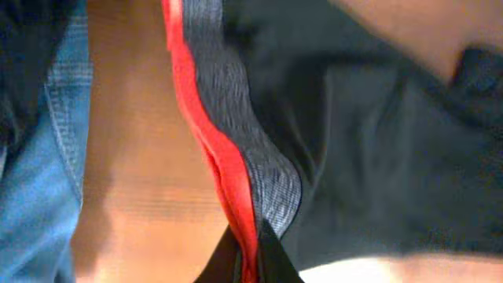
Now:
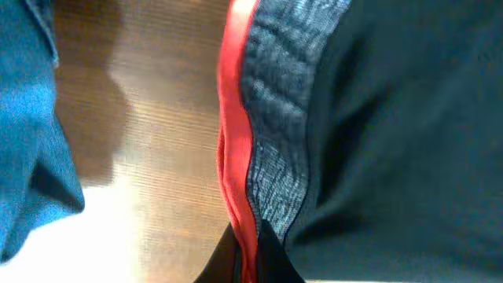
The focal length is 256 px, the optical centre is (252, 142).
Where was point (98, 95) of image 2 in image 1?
[94, 218]
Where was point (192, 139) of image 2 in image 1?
[148, 237]
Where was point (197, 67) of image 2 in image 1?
[151, 198]
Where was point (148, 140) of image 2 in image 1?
[121, 241]
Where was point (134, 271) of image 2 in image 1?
out of view
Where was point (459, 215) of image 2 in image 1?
[307, 262]
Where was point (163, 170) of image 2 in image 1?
[129, 259]
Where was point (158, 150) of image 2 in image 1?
[127, 246]
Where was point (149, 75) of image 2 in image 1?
[125, 205]
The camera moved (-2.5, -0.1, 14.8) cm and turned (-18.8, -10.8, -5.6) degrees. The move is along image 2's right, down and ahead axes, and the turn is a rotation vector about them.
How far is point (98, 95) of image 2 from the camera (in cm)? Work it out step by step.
Same point in image 1: (94, 218)
Lens distortion: small
Corrected for the turn = (94, 218) rotated by (18.8, 10.8, 5.6) degrees = (156, 117)
Shift in x = 156 - 98 = 58 px
Pixels from centre = 156 - 252 = -96 px
Depth = (focal length · move right - pixels from centre · move ahead) / shift = (256 · (-2.5) - (-96) · 14.8) / 58 = (-640 - (-1420.8)) / 58 = 780.8 / 58 = 13.5 cm
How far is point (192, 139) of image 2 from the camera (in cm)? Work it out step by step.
Same point in image 1: (148, 237)
Lens distortion: small
Corrected for the turn = (148, 237) rotated by (18.8, 10.8, 5.6) degrees = (201, 139)
Shift in x = 201 - 192 = 9 px, too small to triangulate
Depth ≈ 15.0 cm
